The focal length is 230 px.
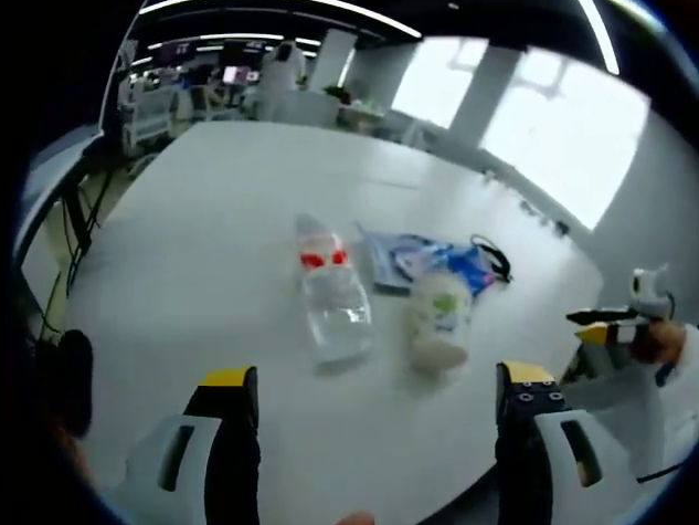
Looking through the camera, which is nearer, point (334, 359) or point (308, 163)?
point (334, 359)

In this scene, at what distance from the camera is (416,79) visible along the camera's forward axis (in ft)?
10.19

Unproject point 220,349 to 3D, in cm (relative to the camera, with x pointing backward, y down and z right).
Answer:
(-17.3, 7.4, -11.5)

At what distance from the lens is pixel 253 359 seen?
17.7 centimetres

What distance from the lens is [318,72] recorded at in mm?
4005

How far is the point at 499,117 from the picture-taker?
2015 mm

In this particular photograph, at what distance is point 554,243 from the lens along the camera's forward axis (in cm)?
82.1

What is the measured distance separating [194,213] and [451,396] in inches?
16.04

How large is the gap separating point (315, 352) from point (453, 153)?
3.32 meters

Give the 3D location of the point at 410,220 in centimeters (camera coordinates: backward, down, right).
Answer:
(-44.7, -8.3, 11.9)

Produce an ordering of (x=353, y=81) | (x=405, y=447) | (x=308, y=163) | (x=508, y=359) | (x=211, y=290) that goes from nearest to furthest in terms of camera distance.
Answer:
1. (x=405, y=447)
2. (x=211, y=290)
3. (x=508, y=359)
4. (x=308, y=163)
5. (x=353, y=81)

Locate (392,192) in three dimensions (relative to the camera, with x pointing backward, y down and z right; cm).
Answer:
(-53.7, -16.7, 10.1)

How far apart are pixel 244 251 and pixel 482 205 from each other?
0.80 meters

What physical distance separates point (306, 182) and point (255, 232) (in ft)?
0.65

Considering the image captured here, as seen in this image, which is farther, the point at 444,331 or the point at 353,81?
the point at 353,81

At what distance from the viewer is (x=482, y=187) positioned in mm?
1022

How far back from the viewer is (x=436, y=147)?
287.1 centimetres

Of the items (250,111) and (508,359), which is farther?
(250,111)

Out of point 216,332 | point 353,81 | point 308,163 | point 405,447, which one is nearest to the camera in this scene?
point 405,447

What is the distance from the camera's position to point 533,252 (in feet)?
1.90

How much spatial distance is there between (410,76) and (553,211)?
136.01 inches

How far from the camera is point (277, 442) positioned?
0.13m

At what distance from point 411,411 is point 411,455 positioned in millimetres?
43
